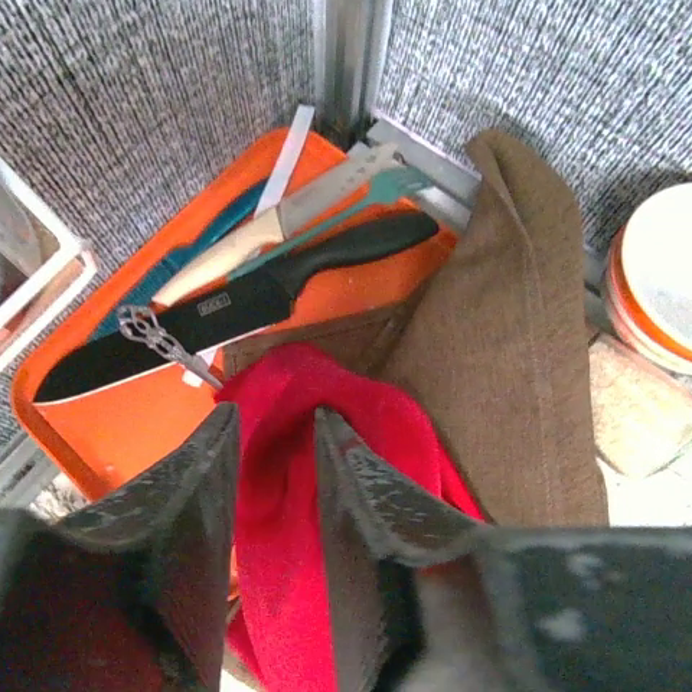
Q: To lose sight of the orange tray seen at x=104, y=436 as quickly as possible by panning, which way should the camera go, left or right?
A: right
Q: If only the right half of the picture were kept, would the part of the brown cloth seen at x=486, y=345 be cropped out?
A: no
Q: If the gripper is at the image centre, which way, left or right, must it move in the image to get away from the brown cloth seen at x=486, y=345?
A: left
